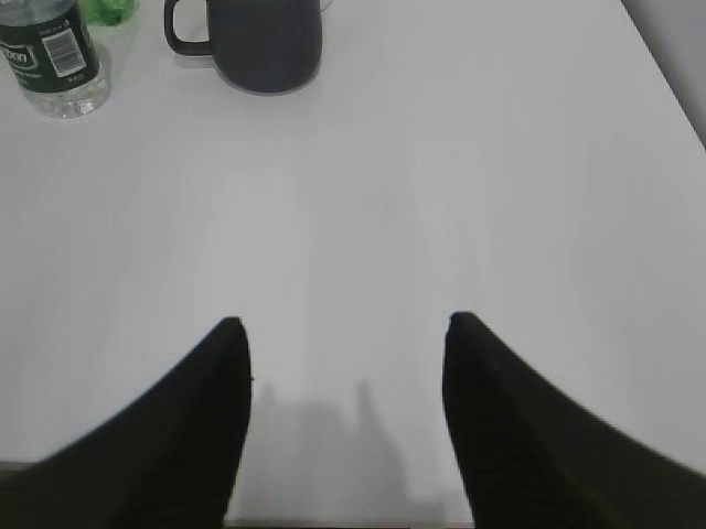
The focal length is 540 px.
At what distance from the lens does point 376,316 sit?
30.6cm

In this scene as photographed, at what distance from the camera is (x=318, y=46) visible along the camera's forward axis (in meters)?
0.41

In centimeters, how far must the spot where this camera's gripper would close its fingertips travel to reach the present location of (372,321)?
18.4

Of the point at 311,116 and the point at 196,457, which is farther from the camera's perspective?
the point at 311,116

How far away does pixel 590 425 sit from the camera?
3.04 inches

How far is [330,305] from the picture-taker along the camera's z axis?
12.16 inches

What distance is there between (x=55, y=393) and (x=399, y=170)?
242 millimetres

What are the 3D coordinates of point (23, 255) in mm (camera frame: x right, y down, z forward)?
(-194, 6, 319)

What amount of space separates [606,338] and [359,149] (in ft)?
0.65

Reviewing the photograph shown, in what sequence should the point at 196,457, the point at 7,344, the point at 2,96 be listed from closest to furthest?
the point at 196,457 < the point at 7,344 < the point at 2,96

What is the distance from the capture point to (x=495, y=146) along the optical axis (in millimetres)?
393

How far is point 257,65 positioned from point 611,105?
273mm

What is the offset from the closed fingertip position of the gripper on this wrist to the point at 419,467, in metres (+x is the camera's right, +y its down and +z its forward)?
(0.032, 0.081, 0.139)

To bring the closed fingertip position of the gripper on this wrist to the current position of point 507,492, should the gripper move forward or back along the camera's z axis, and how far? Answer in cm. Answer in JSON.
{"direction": "back", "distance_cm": 3.9}

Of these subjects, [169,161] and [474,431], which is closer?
[474,431]

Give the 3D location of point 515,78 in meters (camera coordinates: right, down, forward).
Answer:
(0.129, -0.134, 0.440)

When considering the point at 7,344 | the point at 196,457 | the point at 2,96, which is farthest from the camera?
the point at 2,96

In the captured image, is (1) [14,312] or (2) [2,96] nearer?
(1) [14,312]

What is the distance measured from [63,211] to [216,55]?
0.513 ft

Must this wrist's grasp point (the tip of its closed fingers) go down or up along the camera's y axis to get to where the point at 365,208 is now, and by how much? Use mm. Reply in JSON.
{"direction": "up", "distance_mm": 49}

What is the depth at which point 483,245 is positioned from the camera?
0.34 m

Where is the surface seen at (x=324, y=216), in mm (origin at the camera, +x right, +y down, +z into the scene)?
(-20, -18, 347)

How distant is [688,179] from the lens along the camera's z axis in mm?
381

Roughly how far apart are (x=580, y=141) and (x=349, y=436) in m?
0.27

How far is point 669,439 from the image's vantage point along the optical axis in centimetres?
27.3

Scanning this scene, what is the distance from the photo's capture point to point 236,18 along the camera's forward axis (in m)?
0.36

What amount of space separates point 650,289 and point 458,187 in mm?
131
